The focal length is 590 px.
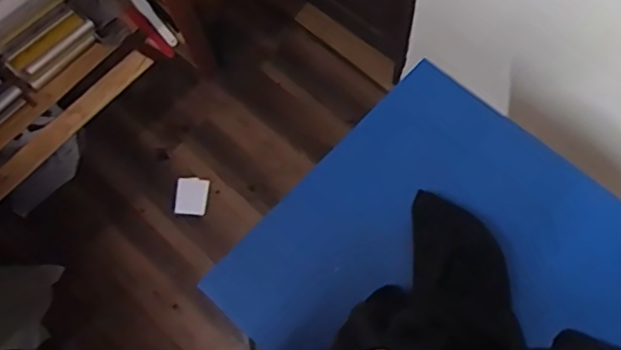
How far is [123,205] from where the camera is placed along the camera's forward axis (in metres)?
1.732

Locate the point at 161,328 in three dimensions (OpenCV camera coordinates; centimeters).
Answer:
(-39.9, 40.9, 156.7)

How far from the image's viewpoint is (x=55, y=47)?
1.549 metres

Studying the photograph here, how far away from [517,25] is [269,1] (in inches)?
39.75

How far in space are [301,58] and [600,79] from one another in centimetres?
111.6

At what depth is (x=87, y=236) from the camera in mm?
1674

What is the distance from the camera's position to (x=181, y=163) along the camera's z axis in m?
1.788

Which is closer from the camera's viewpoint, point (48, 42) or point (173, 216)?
point (48, 42)

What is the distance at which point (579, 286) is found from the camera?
32.46 inches

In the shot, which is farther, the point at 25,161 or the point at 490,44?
the point at 25,161

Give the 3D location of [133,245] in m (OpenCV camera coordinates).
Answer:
(-0.507, 0.202, 1.678)

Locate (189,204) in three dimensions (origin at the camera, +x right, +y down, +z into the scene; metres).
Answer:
(-0.360, 0.088, 1.738)

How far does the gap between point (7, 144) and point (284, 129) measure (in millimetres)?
795

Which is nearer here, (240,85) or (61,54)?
(61,54)

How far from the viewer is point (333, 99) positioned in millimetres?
2068

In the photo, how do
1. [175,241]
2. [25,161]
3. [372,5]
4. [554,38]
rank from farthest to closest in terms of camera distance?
[372,5], [175,241], [25,161], [554,38]

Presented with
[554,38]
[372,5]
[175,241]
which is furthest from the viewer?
[372,5]

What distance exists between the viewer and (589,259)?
0.855 meters

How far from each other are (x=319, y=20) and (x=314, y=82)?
8.46 inches

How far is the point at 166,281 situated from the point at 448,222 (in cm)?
105.1

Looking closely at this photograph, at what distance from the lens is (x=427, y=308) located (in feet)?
2.527

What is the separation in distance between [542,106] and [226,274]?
0.824 m

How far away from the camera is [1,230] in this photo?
5.358 ft
